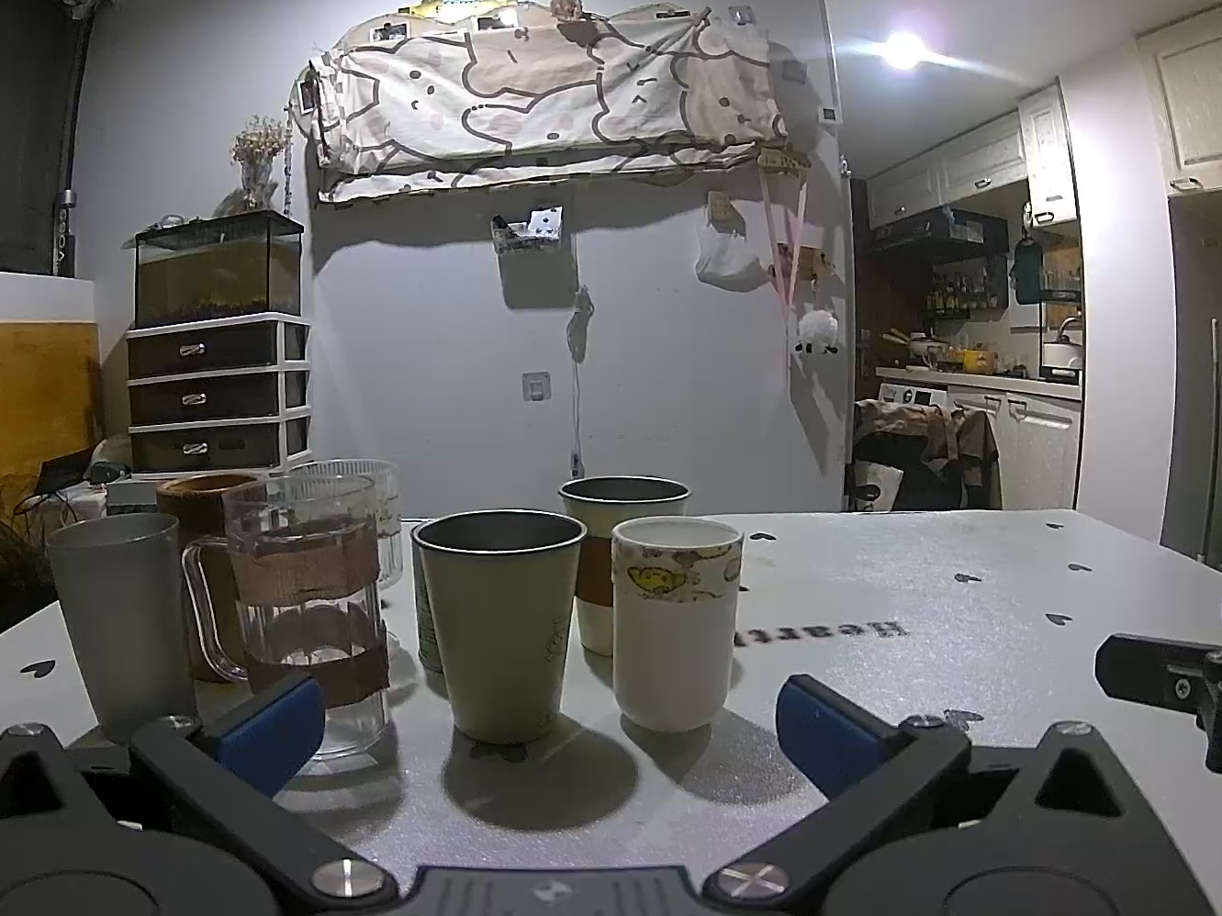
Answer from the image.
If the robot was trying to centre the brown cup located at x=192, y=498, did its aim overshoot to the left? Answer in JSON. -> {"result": "no"}
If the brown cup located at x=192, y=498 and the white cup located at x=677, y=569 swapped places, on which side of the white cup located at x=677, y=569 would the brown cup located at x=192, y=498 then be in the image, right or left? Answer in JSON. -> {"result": "right"}
